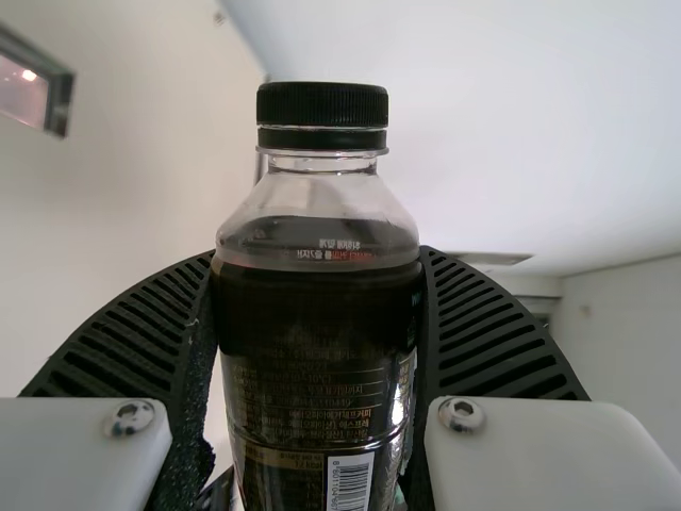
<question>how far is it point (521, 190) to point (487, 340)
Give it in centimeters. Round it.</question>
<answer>107</answer>
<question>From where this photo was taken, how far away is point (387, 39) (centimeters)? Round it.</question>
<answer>60</answer>
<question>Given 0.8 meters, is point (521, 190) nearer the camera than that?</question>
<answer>no</answer>
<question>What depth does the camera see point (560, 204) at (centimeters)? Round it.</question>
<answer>111</answer>
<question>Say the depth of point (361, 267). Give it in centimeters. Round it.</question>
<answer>10</answer>
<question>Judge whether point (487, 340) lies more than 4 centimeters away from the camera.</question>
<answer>yes</answer>
